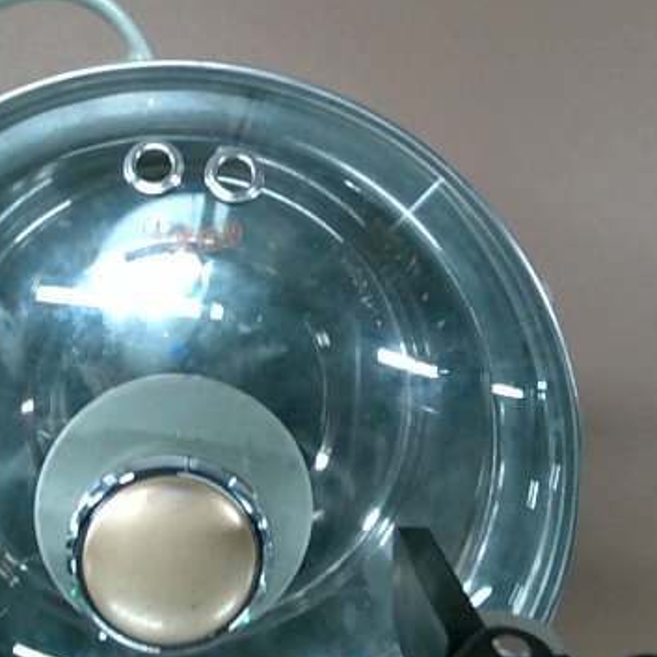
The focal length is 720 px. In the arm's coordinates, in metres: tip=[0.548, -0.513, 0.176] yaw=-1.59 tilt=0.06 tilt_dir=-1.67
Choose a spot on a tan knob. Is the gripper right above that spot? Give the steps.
Tan knob: pixel (168, 563)
Where the gripper would land: (182, 543)
Error right in the picture ≈ -0.003 m
Error up in the picture ≈ 0.002 m
Picture right, in the arm's axes = (cos(yaw), sin(yaw)) = (cos(-1.59), sin(-1.59)) = (-0.019, -1.000)
Picture up, in the arm's axes = (-sin(yaw), cos(yaw)) = (1.000, -0.019)
Move = error right * picture right + error up * picture up = -0.003 * (-0.019, -1.000) + 0.002 * (1.000, -0.019) = (0.002, 0.003) m
Target = tip + move = (0.548, -0.513) + (0.002, 0.003) = (0.550, -0.510) m
Distance to move = sqrt(0.002^2 + 0.003^2) = 0.004 m
Lined up (within 0.02 m)? 0.004 < 0.02, so yes
